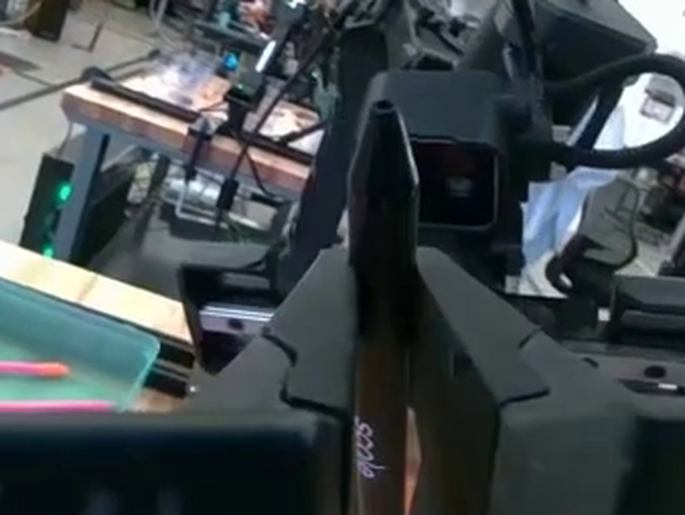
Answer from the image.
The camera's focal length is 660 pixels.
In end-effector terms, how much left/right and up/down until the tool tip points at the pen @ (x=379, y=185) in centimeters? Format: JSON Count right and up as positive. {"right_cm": -0.2, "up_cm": 2.2}
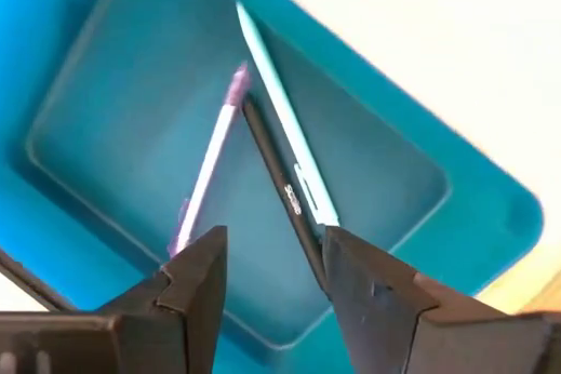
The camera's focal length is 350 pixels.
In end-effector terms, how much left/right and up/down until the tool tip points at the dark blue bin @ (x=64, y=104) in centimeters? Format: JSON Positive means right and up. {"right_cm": -13.4, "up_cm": 2.5}
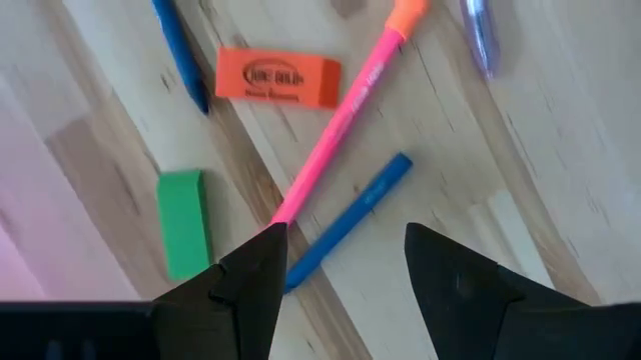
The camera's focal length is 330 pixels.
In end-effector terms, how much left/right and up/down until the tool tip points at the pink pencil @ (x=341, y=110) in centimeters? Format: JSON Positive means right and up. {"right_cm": -0.3, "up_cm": 3.8}
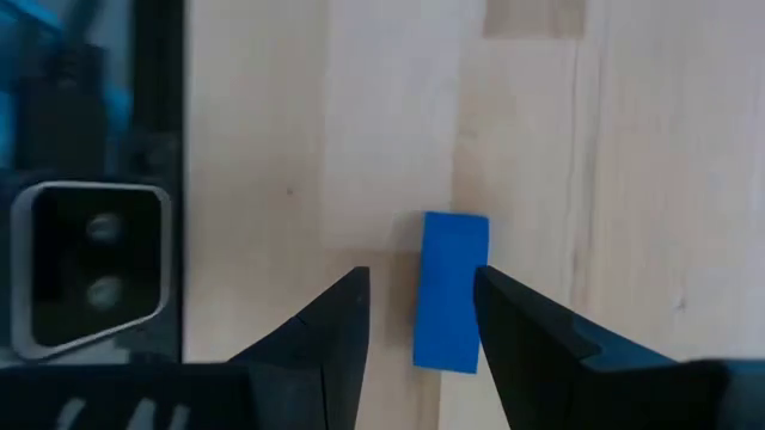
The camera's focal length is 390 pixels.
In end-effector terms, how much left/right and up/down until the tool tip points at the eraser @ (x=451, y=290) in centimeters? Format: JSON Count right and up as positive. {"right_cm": 1.0, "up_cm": -1.2}
